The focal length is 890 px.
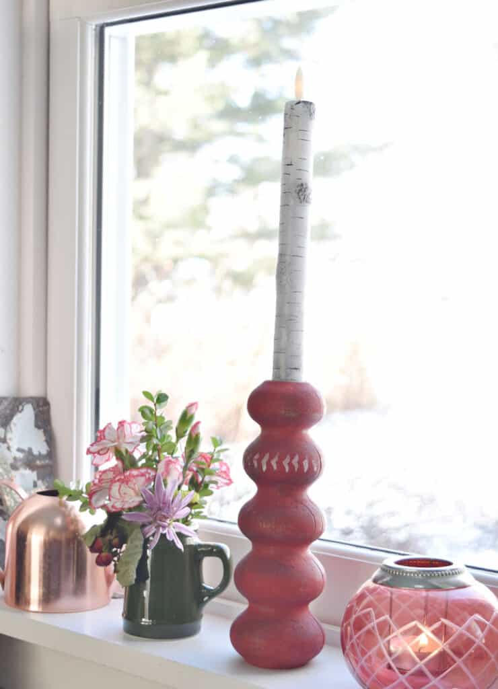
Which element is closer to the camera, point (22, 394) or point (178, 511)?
point (178, 511)

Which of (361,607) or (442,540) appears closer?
(361,607)

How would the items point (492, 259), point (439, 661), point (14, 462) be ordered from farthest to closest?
point (14, 462), point (492, 259), point (439, 661)

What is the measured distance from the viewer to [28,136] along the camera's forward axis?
1.20 meters

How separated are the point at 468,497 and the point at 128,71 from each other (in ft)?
2.30

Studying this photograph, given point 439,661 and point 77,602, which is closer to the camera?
point 439,661

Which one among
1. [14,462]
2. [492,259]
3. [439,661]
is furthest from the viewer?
[14,462]

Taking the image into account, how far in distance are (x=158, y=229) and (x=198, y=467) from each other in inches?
14.1

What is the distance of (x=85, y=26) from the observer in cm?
116

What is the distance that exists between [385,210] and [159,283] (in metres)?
0.33

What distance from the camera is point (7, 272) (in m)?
1.19

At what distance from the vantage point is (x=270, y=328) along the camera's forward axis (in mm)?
1066

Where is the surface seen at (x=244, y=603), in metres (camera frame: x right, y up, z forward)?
(-0.01, -0.30, 1.04)

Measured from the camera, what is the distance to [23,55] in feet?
3.92

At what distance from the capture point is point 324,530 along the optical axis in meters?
0.89

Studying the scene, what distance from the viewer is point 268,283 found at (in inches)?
42.0

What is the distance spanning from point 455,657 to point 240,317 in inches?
19.7

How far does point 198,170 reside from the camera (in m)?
1.12

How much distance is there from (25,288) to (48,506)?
34 cm

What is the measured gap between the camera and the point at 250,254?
1079mm

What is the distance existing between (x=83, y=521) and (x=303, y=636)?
0.30 m

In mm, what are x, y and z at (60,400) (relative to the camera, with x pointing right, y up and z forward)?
(-254, -76, 1203)

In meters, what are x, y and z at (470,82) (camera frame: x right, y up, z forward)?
(0.23, 0.27, 0.91)
